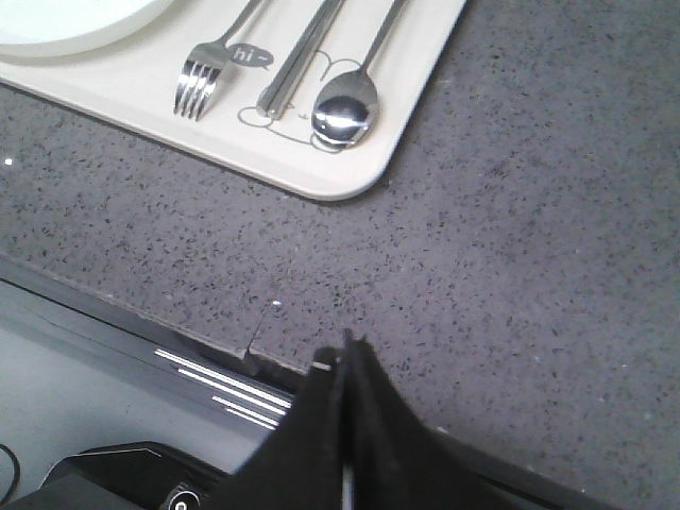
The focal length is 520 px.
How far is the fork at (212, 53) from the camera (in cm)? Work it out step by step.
Real size ≈ 2.0 cm
Edge pixels: (197, 45), (226, 61)
Size in the image = √((226 − 197)² + (61 − 45)²) = 33 px
Distance from the camera = focal length × real size ÷ size in the image = 520 × 2.0 ÷ 33 = 31.5 cm
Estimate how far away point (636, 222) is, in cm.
27.7
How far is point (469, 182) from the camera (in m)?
0.290
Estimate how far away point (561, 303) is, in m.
0.258
